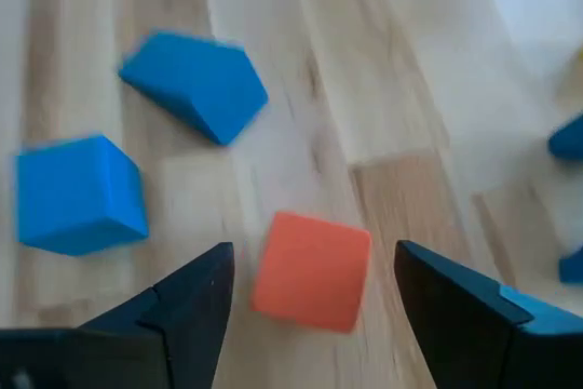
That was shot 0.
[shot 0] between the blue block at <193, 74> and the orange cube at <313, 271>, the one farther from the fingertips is the blue block.
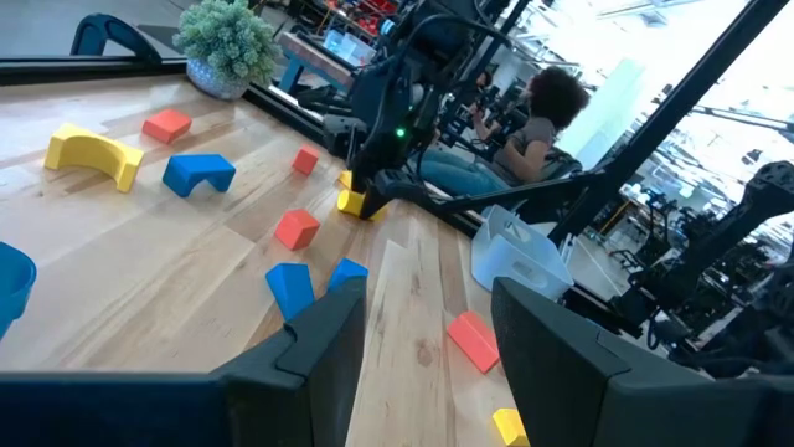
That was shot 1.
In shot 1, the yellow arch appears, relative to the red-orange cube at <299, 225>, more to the left.
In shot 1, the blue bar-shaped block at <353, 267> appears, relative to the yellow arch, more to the right.
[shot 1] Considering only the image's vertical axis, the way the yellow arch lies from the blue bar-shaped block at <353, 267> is up.
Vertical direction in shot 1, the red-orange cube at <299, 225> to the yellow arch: up.
